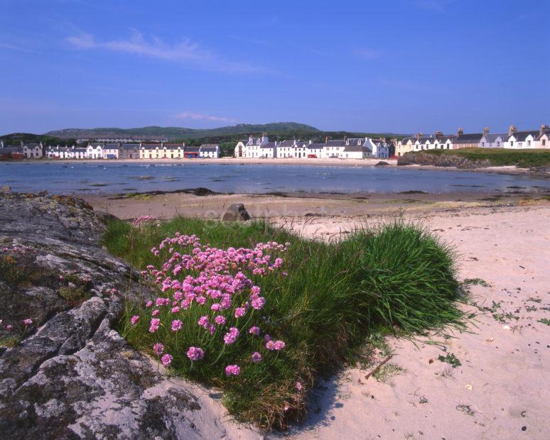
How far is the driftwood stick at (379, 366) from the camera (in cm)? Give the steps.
Endpoints: (365, 379), (392, 354)
Actual size ≈ 32.8 cm
Apparent size = sqrt((392 - 365)^2 + (379 - 354)^2) = 37 px
Focal length ≈ 440 px
Depth = focal length * actual size / apparent size = 440 * 32.8 / 37 = 390.1 cm
